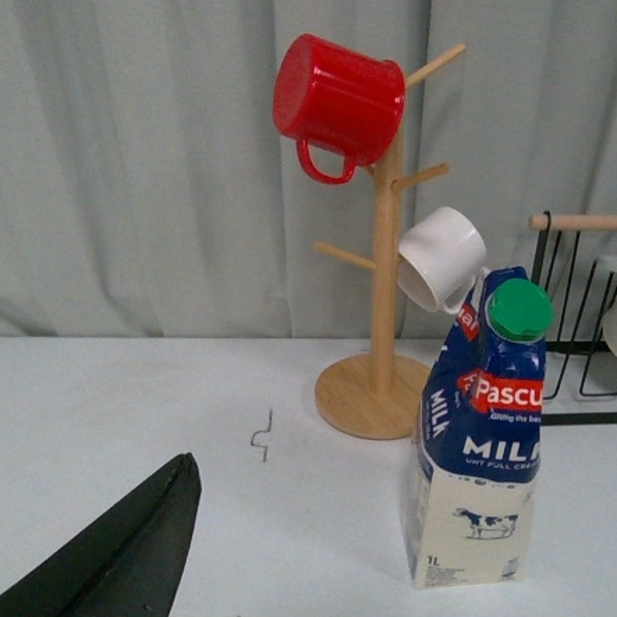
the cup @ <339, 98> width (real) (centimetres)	8.8
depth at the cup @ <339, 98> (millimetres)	358
